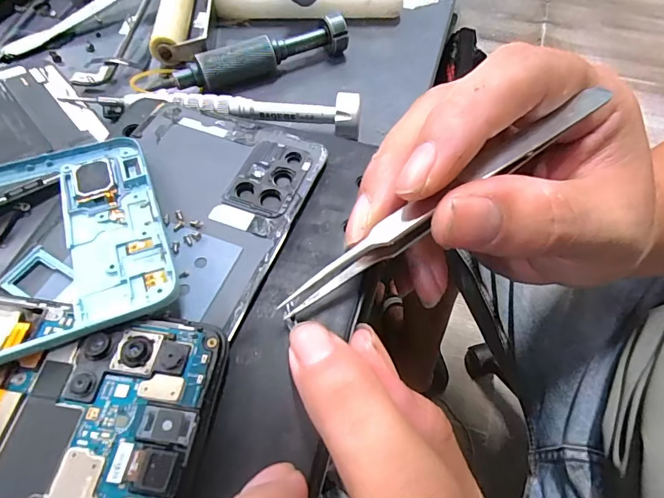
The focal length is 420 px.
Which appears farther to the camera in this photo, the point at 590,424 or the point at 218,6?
the point at 590,424

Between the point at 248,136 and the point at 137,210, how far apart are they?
50 mm

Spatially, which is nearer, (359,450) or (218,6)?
(359,450)

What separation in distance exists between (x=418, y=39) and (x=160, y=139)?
14.6 cm

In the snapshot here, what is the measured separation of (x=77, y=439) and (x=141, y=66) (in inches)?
6.78

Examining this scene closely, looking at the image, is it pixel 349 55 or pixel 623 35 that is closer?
pixel 349 55

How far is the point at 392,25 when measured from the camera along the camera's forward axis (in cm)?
22.8

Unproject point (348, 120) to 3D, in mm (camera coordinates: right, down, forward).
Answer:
(7, -52, 170)

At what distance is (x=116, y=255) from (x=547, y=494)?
14.83 inches

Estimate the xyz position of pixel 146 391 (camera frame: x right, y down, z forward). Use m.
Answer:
(-0.045, 0.035, 0.103)

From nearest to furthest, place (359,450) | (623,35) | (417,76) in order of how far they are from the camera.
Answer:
(359,450) < (417,76) < (623,35)

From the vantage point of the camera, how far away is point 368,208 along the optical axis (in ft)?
0.404

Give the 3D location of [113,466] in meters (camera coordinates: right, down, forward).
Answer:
(-0.049, 0.049, 0.094)

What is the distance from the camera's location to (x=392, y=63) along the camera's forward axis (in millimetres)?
213

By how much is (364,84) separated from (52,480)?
0.615ft

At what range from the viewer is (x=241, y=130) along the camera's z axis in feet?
0.529

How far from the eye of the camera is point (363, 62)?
0.697ft

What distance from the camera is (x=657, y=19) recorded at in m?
1.465

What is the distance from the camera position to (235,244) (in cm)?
13.5

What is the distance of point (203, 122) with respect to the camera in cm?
16.4

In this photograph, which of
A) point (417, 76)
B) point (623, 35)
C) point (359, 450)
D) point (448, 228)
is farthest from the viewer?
point (623, 35)

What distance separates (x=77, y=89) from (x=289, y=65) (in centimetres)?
9.9

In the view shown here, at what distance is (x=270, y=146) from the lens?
0.512 feet
